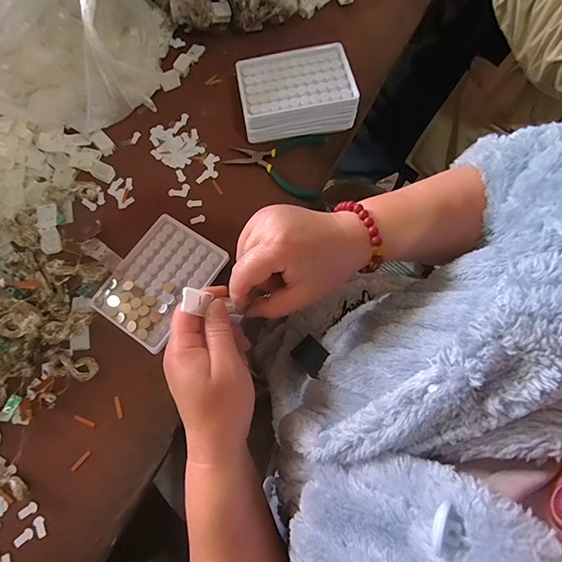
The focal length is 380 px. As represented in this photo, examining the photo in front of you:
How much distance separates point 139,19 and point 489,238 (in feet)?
1.546

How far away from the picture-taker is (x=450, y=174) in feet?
1.179

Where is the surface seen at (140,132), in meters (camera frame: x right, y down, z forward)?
(-0.182, -0.190, 0.477)

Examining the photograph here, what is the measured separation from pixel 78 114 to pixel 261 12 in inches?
10.92

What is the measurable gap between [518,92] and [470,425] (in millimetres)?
659

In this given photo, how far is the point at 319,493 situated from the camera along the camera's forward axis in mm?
233

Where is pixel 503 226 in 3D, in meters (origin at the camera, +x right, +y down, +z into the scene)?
(0.177, -0.043, 0.315)

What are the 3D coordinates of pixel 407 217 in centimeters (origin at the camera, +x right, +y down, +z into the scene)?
(10.1, -5.1, 31.2)

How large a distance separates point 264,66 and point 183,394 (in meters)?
0.406

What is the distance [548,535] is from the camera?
13.8cm

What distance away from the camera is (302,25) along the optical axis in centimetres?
55.3

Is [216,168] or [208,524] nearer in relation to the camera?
[208,524]

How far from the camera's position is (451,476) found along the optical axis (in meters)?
0.179

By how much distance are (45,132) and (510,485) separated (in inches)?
21.62

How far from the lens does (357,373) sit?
0.284 meters

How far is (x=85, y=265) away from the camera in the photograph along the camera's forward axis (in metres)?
0.389

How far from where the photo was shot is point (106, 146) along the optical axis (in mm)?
458

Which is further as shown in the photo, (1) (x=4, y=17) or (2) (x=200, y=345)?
(1) (x=4, y=17)

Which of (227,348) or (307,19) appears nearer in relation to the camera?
(227,348)

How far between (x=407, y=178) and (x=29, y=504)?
881mm

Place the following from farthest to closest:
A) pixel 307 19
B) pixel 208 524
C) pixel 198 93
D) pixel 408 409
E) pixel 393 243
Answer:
1. pixel 307 19
2. pixel 198 93
3. pixel 393 243
4. pixel 208 524
5. pixel 408 409

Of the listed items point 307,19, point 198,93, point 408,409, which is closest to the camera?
point 408,409

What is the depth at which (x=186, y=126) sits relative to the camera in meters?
0.481
